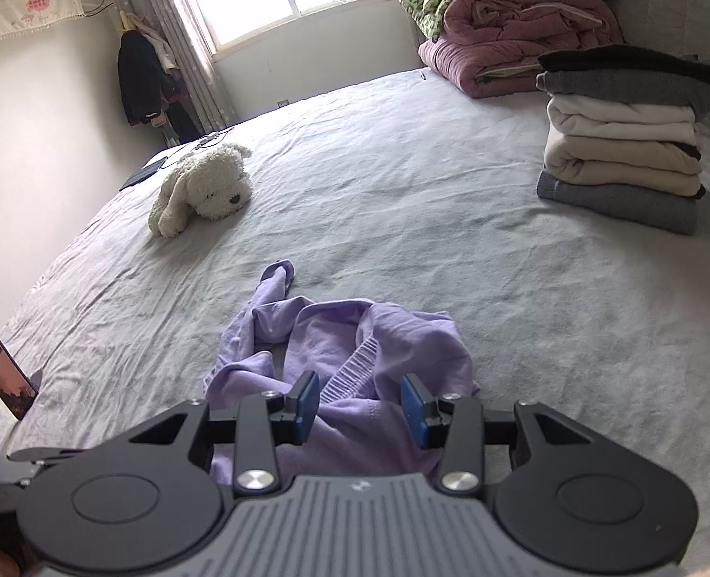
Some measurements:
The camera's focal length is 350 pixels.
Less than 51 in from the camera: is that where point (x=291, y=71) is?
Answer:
no
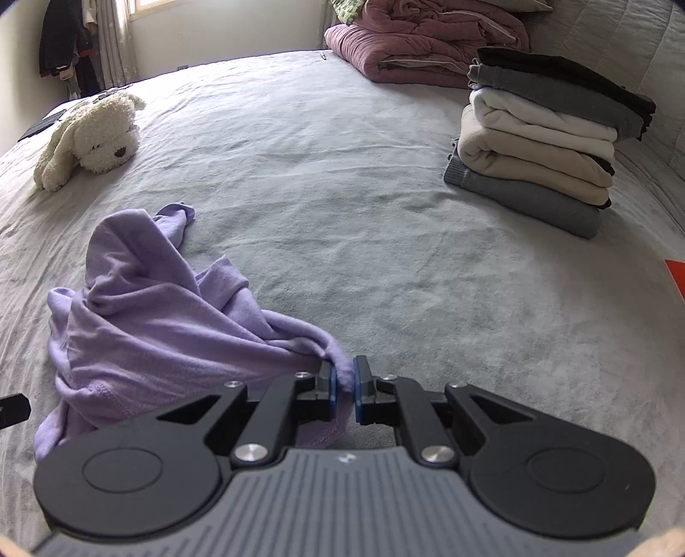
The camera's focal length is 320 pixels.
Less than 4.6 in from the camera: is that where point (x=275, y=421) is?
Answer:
yes
